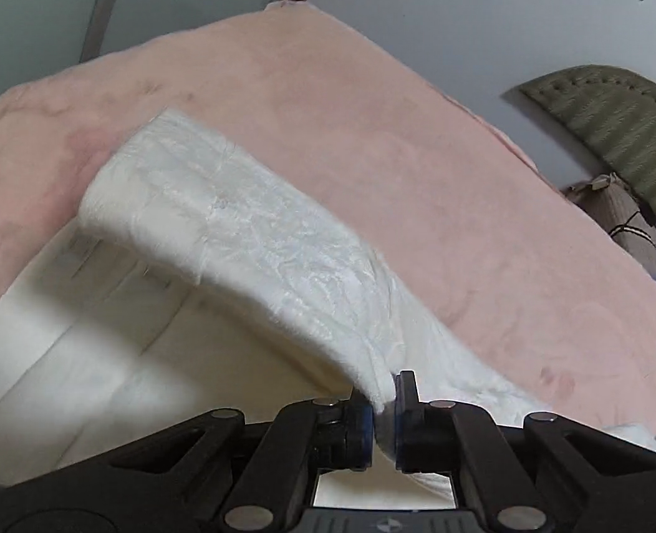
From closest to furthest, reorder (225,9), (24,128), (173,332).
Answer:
(173,332)
(24,128)
(225,9)

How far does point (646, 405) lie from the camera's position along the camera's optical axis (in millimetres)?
422

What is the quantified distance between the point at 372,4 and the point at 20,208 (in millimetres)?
1405

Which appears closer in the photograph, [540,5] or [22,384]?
[22,384]

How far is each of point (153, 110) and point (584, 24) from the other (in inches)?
52.71

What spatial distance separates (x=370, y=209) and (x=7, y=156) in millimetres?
265

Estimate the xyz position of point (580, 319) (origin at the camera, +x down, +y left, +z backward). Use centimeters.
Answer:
(5.9, -27.6, -45.5)

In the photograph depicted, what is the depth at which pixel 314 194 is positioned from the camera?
13.27 inches

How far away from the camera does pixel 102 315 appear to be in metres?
0.18

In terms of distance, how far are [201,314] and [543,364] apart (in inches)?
11.95

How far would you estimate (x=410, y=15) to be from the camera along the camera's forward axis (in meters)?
1.29

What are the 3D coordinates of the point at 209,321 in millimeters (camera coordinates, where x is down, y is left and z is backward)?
(23, 51, -194)

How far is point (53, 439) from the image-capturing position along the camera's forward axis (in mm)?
135

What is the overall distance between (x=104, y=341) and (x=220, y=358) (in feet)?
0.16

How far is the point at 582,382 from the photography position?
1.261 feet

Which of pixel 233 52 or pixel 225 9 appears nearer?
pixel 233 52

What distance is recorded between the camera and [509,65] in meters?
1.26

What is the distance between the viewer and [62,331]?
0.16 metres

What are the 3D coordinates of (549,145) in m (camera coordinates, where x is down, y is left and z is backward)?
(-0.397, -0.701, -1.336)

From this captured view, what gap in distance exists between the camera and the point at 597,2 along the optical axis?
1041 mm

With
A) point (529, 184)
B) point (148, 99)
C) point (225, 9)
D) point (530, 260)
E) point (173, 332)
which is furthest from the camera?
point (225, 9)

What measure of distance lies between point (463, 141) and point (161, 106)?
39.5 centimetres

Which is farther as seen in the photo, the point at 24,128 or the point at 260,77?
the point at 260,77
